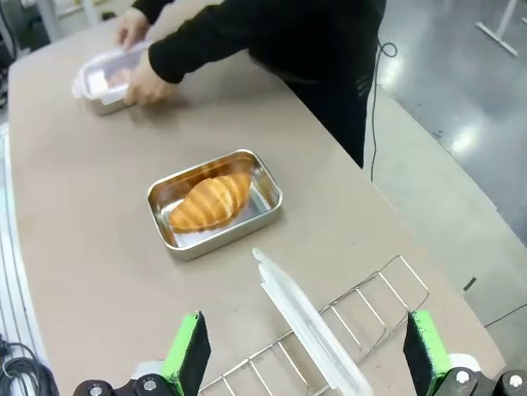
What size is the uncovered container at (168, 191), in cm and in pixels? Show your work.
Actual size ≈ 19.5 cm
Edges: (157, 227), (272, 178)
Size in pixels = √((272 - 157)² + (227 - 178)²) = 125 px
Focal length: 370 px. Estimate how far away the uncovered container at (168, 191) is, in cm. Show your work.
Distance from the camera = focal length × actual size / size in pixels = 370 × 19.5 / 125 = 57.7 cm
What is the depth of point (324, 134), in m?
0.684
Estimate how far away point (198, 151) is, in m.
0.649
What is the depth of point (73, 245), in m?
0.539
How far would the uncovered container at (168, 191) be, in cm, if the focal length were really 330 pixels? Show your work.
Distance from the camera = focal length × actual size / size in pixels = 330 × 19.5 / 125 = 51.5 cm
